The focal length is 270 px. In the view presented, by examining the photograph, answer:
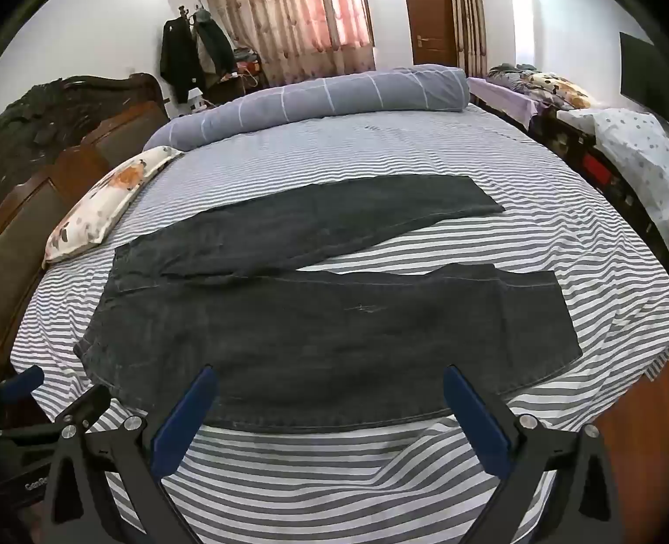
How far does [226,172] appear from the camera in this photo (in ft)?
2.263

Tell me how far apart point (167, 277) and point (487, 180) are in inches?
26.24

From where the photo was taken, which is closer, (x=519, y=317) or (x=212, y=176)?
(x=519, y=317)

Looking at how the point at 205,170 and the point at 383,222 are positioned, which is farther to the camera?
the point at 205,170

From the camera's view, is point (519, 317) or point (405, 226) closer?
point (519, 317)

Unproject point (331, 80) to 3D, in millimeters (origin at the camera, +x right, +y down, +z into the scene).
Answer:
(-9, -830, 948)

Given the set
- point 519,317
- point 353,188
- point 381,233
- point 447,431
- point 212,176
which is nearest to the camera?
point 447,431

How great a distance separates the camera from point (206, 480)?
0.197 metres

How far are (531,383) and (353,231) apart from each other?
1.082 ft

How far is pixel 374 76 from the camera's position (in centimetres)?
90.4

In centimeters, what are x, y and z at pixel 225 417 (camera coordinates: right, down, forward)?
(-12.1, 16.0, 24.8)

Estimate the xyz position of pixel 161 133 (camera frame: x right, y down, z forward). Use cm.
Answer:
(-83.3, -69.2, 98.5)

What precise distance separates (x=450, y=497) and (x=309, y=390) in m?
0.177

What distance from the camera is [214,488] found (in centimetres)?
18.9

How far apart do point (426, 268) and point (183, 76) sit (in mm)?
2494

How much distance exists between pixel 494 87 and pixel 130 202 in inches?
110.49

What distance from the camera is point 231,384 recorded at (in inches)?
10.80

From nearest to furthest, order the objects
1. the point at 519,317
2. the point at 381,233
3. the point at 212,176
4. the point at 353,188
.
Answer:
the point at 519,317 < the point at 381,233 < the point at 353,188 < the point at 212,176

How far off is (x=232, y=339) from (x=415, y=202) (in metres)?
0.369

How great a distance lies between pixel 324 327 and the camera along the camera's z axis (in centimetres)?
30.9

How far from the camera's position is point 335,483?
19.1cm

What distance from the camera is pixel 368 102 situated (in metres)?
0.936

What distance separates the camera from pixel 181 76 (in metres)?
1.551
